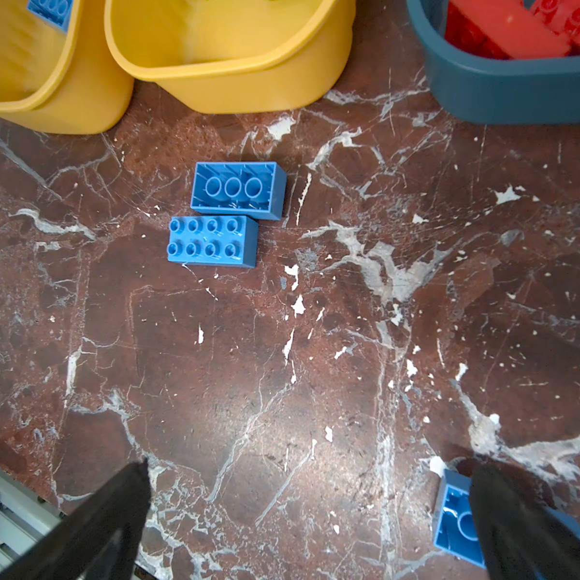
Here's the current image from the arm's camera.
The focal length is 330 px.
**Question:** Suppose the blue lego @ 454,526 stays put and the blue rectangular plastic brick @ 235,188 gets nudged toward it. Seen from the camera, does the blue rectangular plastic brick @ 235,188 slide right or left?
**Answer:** right

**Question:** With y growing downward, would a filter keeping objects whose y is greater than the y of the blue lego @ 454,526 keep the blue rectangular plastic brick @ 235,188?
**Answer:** no

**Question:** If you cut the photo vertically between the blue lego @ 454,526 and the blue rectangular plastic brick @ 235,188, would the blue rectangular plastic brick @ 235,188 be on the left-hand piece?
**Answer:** yes

